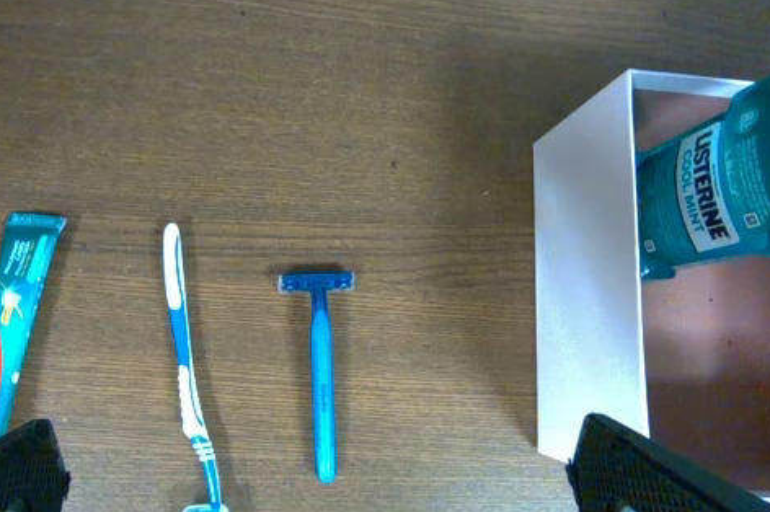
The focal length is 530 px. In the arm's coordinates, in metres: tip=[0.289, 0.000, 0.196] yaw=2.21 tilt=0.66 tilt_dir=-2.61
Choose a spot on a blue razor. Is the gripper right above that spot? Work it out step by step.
Blue razor: pixel (315, 282)
Spot straight below the gripper: (289, 393)
Offset right in the image ~ 0.013 m
Offset up in the image ~ 0.060 m
Image right, in the arm's axes = (cos(yaw), sin(yaw)) = (cos(2.21), sin(2.21)) = (-0.597, 0.803)
Image up, in the arm's axes = (-sin(yaw), cos(yaw)) = (-0.803, -0.597)
Move = offset right * image right + offset up * image up = 0.013 * (-0.597, 0.803) + 0.060 * (-0.803, -0.597) = (-0.056, -0.025) m
Goal = tip + move = (0.289, 0.000) + (-0.056, -0.025) = (0.233, -0.025) m
Length of the move = sqrt((-0.056)**2 + (-0.025)**2) = 0.061 m
Lined up (within 0.02 m)? 0.061 >= 0.02, so no
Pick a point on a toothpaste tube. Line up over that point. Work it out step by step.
Toothpaste tube: pixel (33, 230)
Spot straight below the gripper: (289, 393)
Offset right in the image ~ -0.144 m
Offset up in the image ~ 0.086 m
Image right, in the arm's axes = (cos(yaw), sin(yaw)) = (cos(2.21), sin(2.21)) = (-0.597, 0.803)
Image up, in the arm's axes = (-sin(yaw), cos(yaw)) = (-0.803, -0.597)
Move = offset right * image right + offset up * image up = -0.144 * (-0.597, 0.803) + 0.086 * (-0.803, -0.597) = (0.017, -0.167) m
Goal = tip + move = (0.289, 0.000) + (0.017, -0.167) = (0.306, -0.167) m
Length of the move = sqrt(0.017**2 + (-0.167)**2) = 0.168 m
Lined up before the move (within 0.02 m)? 0.168 >= 0.02, so no
